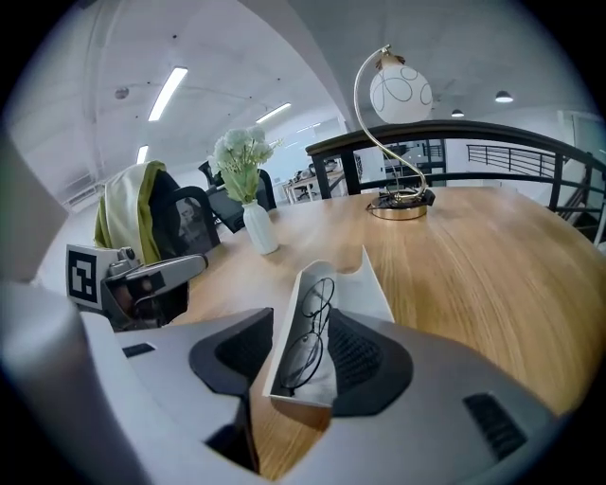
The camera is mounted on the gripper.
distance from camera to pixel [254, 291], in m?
It's about 0.234 metres away.
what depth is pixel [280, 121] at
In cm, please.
That's 412.4 centimetres.
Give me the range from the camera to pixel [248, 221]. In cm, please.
Roughly 31.2 centimetres from the viewpoint.
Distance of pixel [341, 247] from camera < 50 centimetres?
Yes
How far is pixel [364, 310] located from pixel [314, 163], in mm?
approx 687 millimetres
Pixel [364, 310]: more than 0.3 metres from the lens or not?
No
